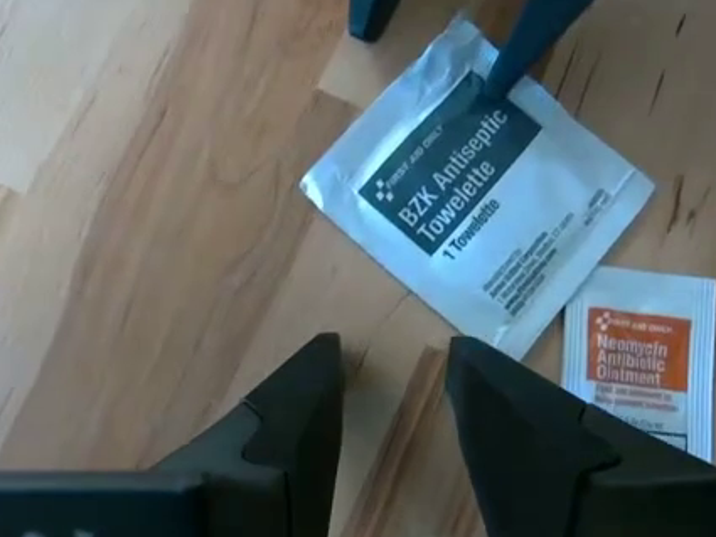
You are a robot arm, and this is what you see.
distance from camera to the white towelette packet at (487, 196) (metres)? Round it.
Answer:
0.11 m
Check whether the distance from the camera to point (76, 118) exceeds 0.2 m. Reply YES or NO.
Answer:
NO
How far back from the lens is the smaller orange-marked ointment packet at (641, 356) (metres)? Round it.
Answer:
0.11 m
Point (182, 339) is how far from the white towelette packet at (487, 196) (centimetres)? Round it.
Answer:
7 cm
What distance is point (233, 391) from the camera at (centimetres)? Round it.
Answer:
11 cm
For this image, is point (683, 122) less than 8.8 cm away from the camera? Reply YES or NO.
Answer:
NO
